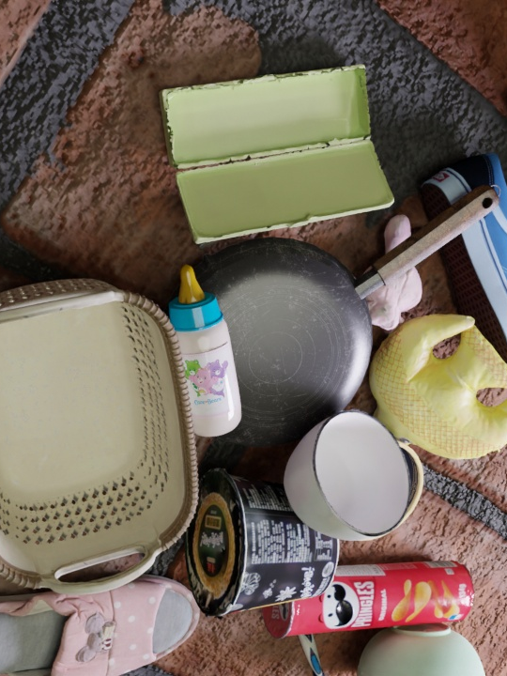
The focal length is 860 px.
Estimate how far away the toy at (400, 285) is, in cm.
83.4
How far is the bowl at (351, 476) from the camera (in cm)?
78.2
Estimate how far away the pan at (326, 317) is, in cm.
77.5
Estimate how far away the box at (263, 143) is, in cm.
74.3
